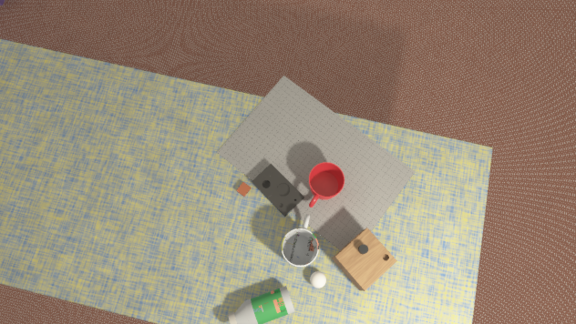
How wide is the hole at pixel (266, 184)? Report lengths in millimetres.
~19 millimeters

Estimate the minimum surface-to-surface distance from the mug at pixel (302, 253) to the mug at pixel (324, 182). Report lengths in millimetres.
~17 millimeters

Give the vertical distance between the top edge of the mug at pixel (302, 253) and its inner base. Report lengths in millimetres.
~79 millimeters

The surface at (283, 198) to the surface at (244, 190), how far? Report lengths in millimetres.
~93 millimeters

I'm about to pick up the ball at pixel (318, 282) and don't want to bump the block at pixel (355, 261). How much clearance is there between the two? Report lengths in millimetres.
~37 millimeters

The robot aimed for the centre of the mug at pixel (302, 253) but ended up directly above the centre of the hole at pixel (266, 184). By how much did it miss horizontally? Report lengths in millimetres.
~163 millimeters

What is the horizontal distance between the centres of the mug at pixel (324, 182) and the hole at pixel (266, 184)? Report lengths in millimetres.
~134 millimeters

